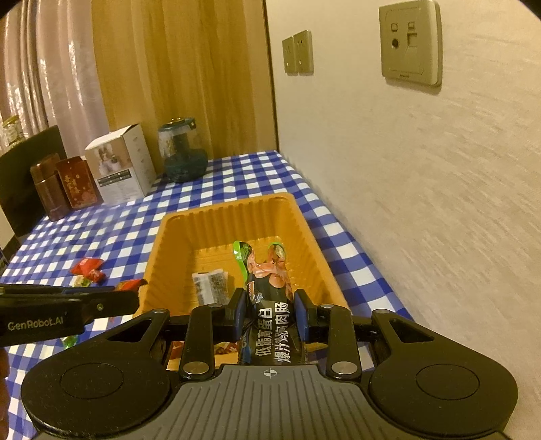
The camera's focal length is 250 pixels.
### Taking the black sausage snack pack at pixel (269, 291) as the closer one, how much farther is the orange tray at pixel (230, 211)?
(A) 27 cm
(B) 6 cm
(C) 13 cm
A

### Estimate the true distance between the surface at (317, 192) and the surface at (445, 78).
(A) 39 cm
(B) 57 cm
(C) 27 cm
A

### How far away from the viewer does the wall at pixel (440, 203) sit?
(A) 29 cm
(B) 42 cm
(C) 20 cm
C

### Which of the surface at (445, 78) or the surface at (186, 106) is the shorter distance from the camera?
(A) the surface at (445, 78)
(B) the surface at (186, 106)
A

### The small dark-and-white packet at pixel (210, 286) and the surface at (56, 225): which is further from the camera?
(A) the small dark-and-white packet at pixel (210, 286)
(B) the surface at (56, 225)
B

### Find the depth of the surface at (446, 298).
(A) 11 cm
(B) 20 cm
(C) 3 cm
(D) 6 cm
B

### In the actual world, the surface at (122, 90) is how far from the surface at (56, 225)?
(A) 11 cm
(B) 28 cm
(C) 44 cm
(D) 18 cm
C

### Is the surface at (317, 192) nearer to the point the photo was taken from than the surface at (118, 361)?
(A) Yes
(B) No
B

